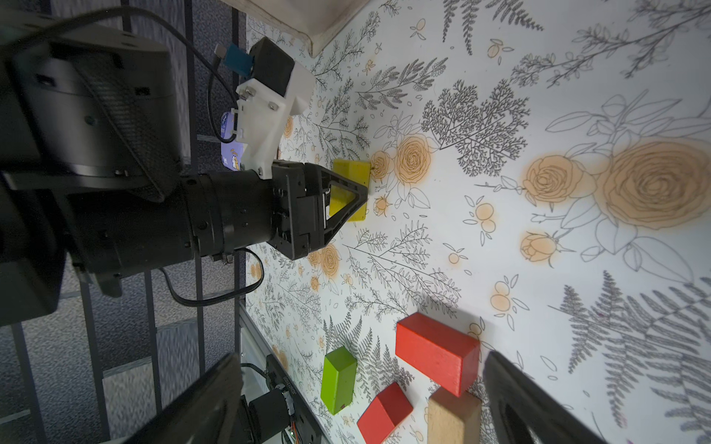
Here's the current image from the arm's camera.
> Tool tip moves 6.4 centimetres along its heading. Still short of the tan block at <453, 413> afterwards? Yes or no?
no
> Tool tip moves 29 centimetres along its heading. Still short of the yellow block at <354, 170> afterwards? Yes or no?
no
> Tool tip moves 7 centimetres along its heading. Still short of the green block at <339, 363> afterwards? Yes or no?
yes
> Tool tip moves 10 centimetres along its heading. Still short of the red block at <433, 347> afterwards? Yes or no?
no
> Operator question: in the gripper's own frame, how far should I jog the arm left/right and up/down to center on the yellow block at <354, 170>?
0.7 centimetres left, then 2.0 centimetres up
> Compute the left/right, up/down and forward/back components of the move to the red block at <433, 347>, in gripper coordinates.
5.5 centimetres right, then 7.4 centimetres down, then 6.7 centimetres forward
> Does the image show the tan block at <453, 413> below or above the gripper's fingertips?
below
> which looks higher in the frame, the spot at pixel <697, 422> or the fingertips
the fingertips
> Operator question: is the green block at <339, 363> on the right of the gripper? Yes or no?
no
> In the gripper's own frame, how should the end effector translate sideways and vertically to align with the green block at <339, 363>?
2.5 centimetres left, then 18.6 centimetres down
